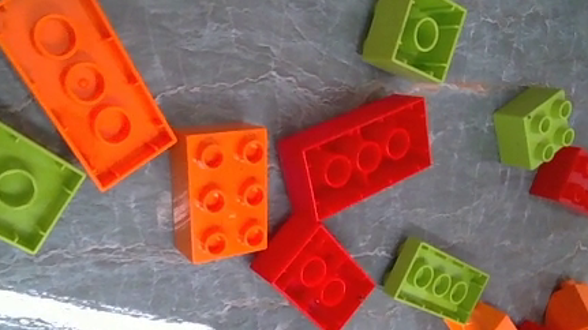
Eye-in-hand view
- If the orange six-stud brick at x=220, y=194's image x-coordinate (increasing rightward) were mistakenly reported using the red oblong brick at x=352, y=156's, would the value be too large or too small?
- too large
- Does a push to the right in the image carry the red oblong brick at x=352, y=156 away from or toward the orange six-stud brick at x=220, y=194?
- away from
